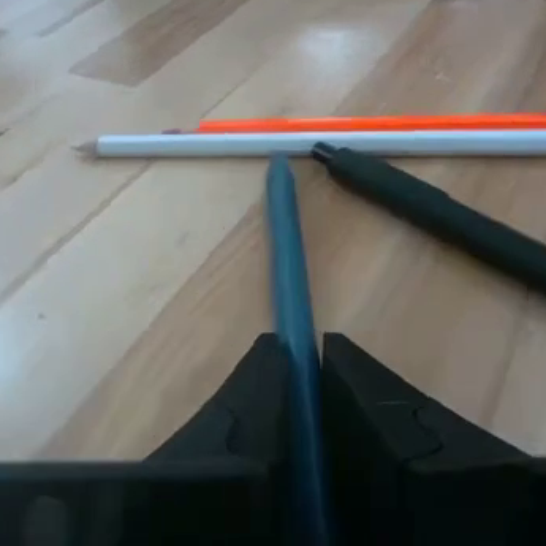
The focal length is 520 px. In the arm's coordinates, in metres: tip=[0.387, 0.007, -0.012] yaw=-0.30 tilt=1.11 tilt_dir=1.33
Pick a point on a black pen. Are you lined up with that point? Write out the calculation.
Black pen: at (504, 260)
Spot straight below the gripper: (302, 373)
Gap right in the picture ≈ 0.050 m
Gap up in the picture ≈ 0.023 m
Picture right, in the arm's axes = (cos(yaw), sin(yaw)) = (cos(-0.30), sin(-0.30)) = (0.955, -0.296)
Picture up, in the arm's axes = (-sin(yaw), cos(yaw)) = (0.296, 0.955)
Move = gap right · picture right + gap up · picture up = 0.050 · (0.955, -0.296) + 0.023 · (0.296, 0.955) = (0.055, 0.007) m
New position = tip + move = (0.387, 0.007) + (0.055, 0.007) = (0.442, 0.014) m
Distance to move = √(0.055² + 0.007²) = 0.055 m
Lined up (within 0.02 m)? 0.055 ≥ 0.02, so no
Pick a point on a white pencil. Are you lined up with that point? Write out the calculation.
White pencil: at (353, 144)
Spot straight below the gripper: (302, 373)
Gap right in the picture ≈ 0.021 m
Gap up in the picture ≈ 0.077 m
Picture right, in the arm's axes = (cos(yaw), sin(yaw)) = (cos(-0.30), sin(-0.30)) = (0.955, -0.296)
Picture up, in the arm's axes = (-sin(yaw), cos(yaw)) = (0.296, 0.955)
Move = gap right · picture right + gap up · picture up = 0.021 · (0.955, -0.296) + 0.077 · (0.296, 0.955) = (0.043, 0.067) m
New position = tip + move = (0.387, 0.007) + (0.043, 0.067) = (0.430, 0.074) m
Distance to move = √(0.043² + 0.067²) = 0.080 m
Lined up (within 0.02 m)? 0.080 ≥ 0.02, so no
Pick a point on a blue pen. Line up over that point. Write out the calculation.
Blue pen: at (285, 244)
Spot straight below the gripper: (302, 373)
Gap right in the picture ≈ -0.002 m
Gap up in the picture ≈ 0.034 m
Picture right, in the arm's axes = (cos(yaw), sin(yaw)) = (cos(-0.30), sin(-0.30)) = (0.955, -0.296)
Picture up, in the arm's axes = (-sin(yaw), cos(yaw)) = (0.296, 0.955)
Move = gap right · picture right + gap up · picture up = -0.002 · (0.955, -0.296) + 0.034 · (0.296, 0.955) = (0.008, 0.033) m
New position = tip + move = (0.387, 0.007) + (0.008, 0.033) = (0.395, 0.040) m
Distance to move = √(0.008² + 0.033²) = 0.034 m
Lined up already (within 0.02 m)? 0.034 ≥ 0.02, so no
